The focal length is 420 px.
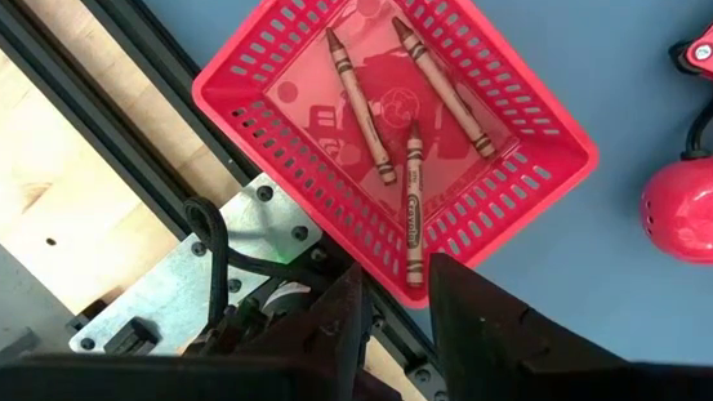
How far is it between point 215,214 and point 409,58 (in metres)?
0.13

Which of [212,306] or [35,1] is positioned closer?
[212,306]

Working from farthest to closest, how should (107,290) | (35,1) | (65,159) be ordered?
(107,290) → (65,159) → (35,1)

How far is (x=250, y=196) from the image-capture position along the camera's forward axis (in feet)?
0.77

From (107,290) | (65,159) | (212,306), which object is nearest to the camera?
(212,306)

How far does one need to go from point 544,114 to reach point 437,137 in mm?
66

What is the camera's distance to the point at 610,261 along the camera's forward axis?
0.841 feet

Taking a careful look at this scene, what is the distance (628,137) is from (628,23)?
0.06 meters

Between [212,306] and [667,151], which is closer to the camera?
[212,306]

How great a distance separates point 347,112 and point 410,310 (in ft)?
0.43

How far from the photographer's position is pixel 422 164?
243 mm

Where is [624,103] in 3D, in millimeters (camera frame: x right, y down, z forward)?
(147, -53, 232)

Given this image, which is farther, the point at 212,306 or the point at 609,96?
the point at 609,96

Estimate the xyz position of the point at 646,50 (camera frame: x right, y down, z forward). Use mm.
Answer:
(154, -79, 224)

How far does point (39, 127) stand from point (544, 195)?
0.29 metres

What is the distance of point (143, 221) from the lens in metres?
0.26

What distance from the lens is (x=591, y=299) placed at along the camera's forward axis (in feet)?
0.87

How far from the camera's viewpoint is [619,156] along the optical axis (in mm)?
239

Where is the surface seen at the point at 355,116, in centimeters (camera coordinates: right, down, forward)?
(-0.1, -4.8, 23.8)

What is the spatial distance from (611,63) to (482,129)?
76 mm

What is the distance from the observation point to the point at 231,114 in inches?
7.66

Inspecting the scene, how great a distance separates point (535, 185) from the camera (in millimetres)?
202

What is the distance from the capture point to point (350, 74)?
226 mm
